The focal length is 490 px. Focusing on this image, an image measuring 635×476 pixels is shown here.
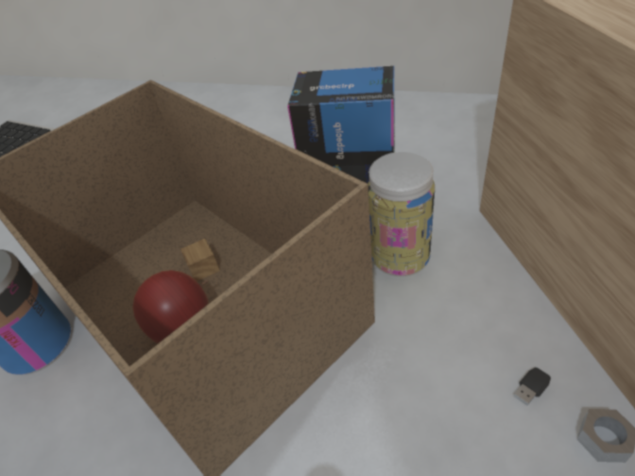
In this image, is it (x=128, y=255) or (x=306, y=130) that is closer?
(x=306, y=130)

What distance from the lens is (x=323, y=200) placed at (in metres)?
0.40

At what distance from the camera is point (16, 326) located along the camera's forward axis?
1.400 feet

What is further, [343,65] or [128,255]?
[343,65]

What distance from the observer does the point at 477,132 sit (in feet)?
2.17

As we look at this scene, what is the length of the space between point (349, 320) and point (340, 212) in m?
0.12

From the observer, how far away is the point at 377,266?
0.51m

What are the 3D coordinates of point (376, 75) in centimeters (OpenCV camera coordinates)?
(5.6, -15.5, 46.7)

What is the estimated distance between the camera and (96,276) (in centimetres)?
55.0

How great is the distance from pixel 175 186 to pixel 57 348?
0.23 metres

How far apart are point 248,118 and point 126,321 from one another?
39.0 centimetres

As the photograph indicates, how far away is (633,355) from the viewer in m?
0.37

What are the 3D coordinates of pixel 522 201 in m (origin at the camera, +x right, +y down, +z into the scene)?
(0.191, -0.034, 0.464)

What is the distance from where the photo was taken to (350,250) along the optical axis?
37.2cm

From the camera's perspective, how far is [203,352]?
11.71 inches

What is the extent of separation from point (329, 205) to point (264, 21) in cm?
47.8
